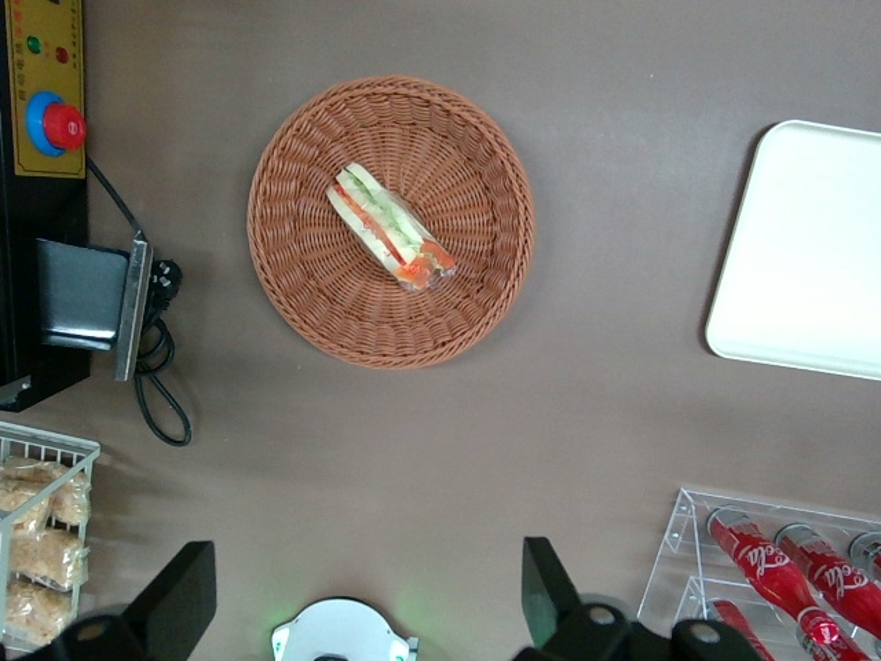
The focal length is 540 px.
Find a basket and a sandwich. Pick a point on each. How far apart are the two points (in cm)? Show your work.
Basket: pixel (461, 310), depth: about 59.9 cm
Sandwich: pixel (390, 225), depth: about 54.2 cm
Gap across the image: about 11.2 cm
Depth gap = 59.9 - 54.2 = 5.7 cm
Straight-line distance = sqrt(gap across the image^2 + depth gap^2) = sqrt(11.2^2 + 5.7^2) = 12.6 cm
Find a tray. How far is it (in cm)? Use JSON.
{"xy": [805, 248], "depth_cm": 60.4}
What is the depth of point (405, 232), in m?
0.541
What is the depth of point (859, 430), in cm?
65.4
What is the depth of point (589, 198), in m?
0.594
